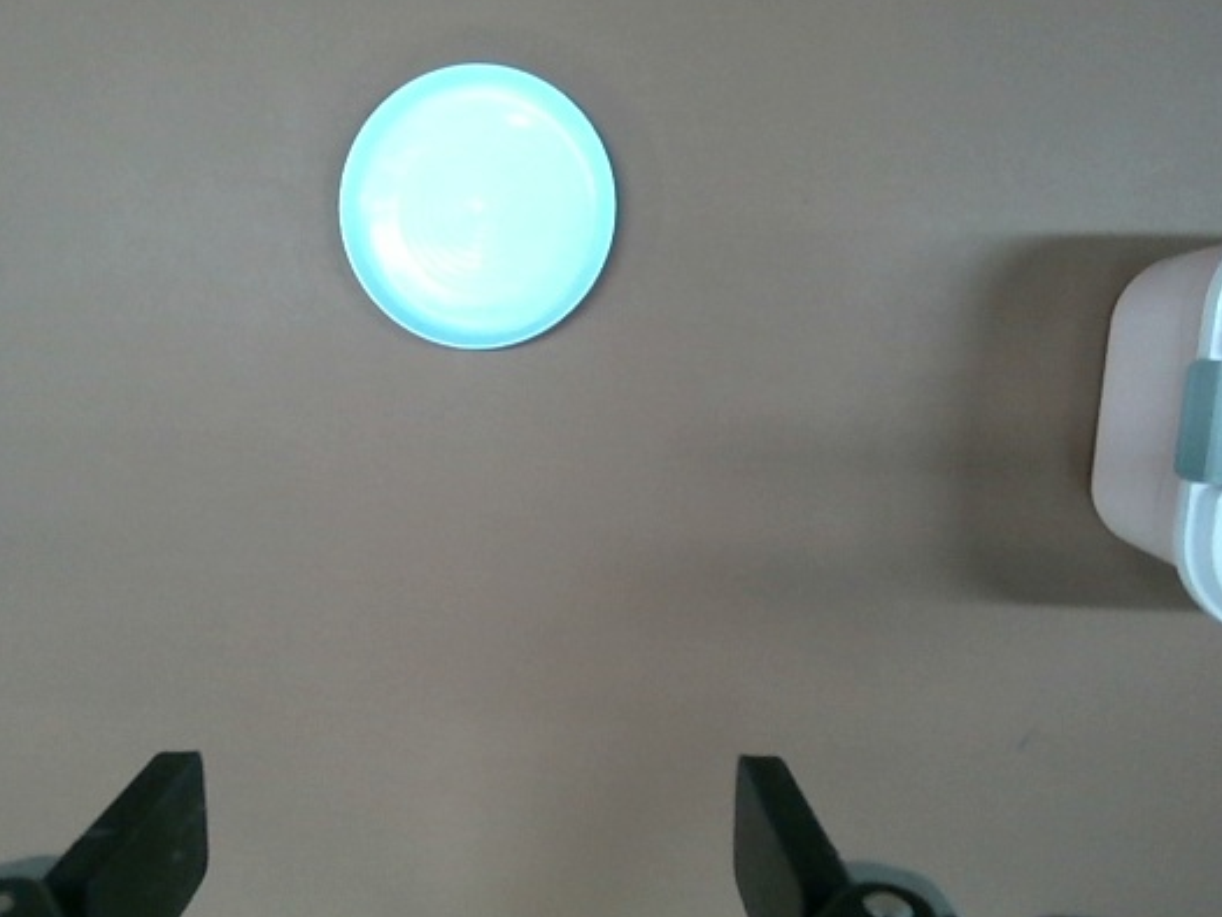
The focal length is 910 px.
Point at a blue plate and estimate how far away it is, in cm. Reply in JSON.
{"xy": [480, 192], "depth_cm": 61.0}
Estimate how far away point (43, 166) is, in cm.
63.0
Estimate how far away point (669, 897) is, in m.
0.688
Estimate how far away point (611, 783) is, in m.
0.676
